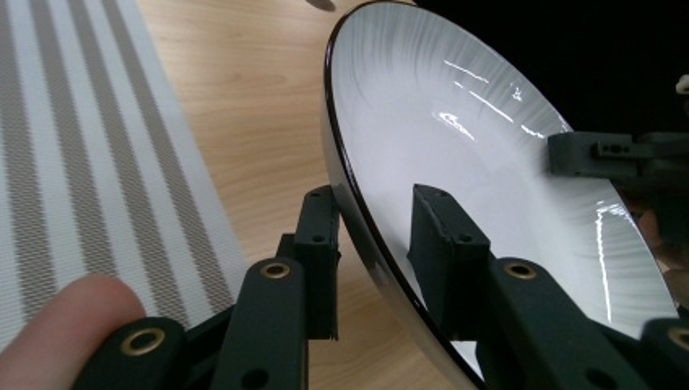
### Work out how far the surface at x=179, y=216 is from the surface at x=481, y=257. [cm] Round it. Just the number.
17

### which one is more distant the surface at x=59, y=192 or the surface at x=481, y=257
surface at x=59, y=192

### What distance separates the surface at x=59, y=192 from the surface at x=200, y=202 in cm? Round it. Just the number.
7

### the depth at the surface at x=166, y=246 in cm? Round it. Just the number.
18

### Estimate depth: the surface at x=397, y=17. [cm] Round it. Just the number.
18

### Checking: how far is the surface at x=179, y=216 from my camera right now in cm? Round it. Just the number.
20

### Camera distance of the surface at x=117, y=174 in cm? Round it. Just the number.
20

